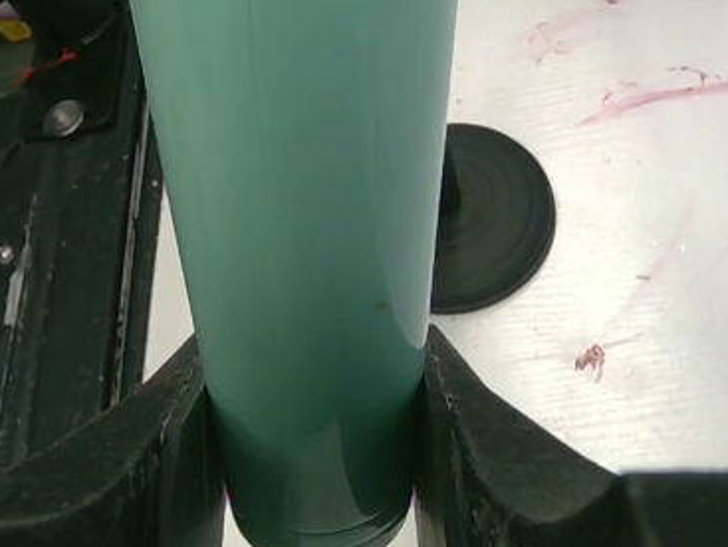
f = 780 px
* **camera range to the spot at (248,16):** 64 millimeters.
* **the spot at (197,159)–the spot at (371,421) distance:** 44 millimeters.
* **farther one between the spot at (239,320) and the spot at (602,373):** The spot at (602,373).
